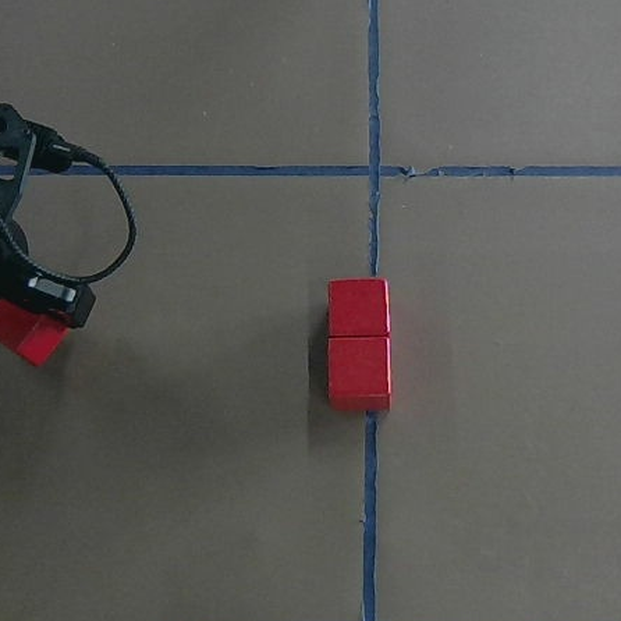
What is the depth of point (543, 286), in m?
0.86
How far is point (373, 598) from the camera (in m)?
0.76
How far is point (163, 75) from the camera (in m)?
0.93
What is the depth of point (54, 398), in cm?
82.0
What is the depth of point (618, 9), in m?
0.97
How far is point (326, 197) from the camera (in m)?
0.89
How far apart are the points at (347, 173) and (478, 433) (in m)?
0.27
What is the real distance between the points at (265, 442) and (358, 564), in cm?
12.6
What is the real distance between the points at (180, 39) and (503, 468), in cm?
51.0
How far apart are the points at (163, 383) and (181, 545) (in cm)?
13.6
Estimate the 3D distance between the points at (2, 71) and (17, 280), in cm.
33.8
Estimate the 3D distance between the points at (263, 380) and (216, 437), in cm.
6.1
